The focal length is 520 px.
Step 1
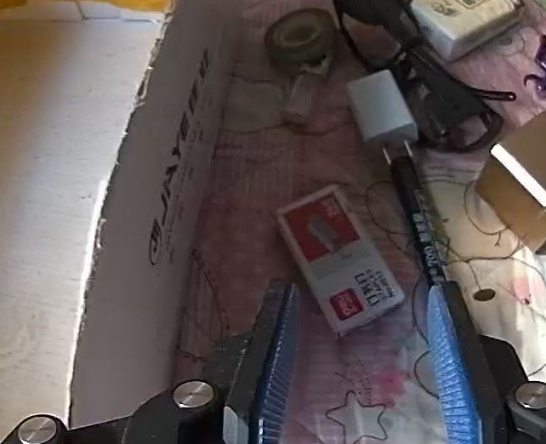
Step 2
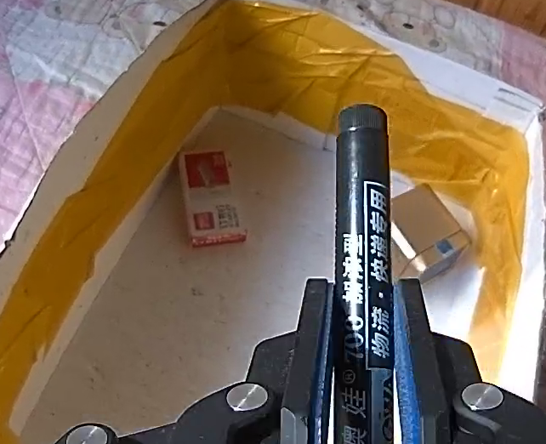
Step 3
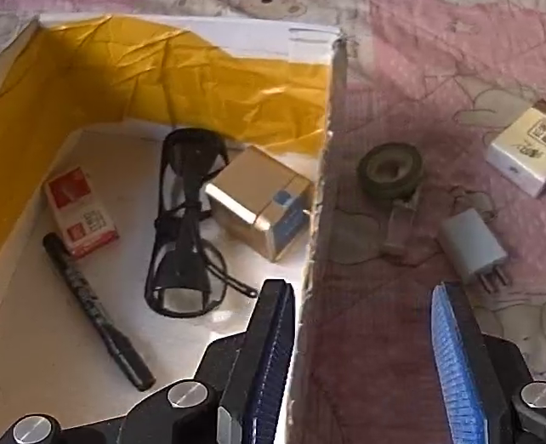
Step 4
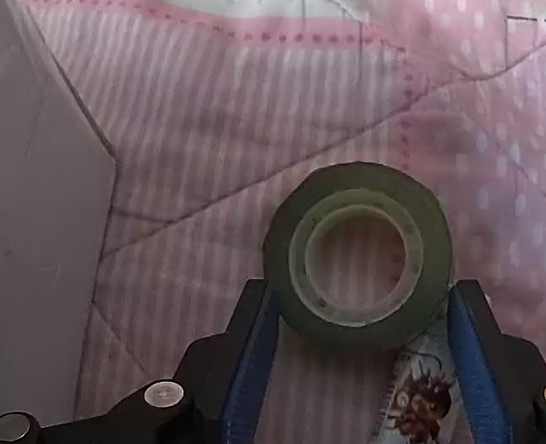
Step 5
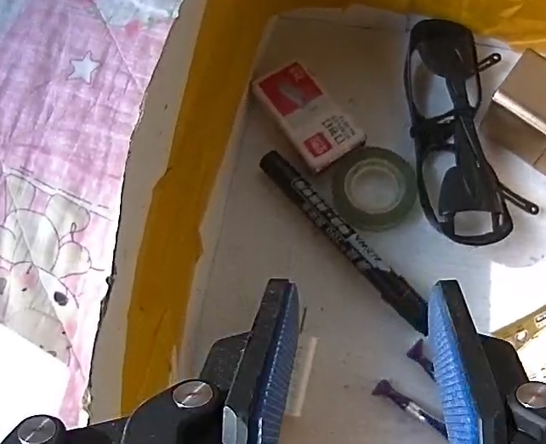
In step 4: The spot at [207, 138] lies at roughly 14.5 cm from the camera.
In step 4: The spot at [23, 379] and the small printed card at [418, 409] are 8.7 cm apart.
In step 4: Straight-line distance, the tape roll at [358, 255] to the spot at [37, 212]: 7.6 cm.
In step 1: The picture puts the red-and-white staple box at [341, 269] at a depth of 24.7 cm.
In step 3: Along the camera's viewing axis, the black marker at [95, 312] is 30.2 cm out.
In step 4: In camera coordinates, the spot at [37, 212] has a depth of 10.7 cm.
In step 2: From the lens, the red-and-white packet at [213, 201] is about 33.0 cm away.
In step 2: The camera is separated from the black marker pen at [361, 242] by 12.0 cm.
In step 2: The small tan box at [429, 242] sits 29.9 cm from the camera.
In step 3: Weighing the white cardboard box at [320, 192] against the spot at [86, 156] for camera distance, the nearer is the white cardboard box at [320, 192].
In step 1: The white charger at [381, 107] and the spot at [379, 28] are 8.0 cm apart.
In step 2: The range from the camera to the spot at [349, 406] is 10.6 cm.
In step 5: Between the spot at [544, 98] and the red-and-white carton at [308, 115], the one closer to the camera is the spot at [544, 98].
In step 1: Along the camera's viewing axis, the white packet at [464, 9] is 30.9 cm out.
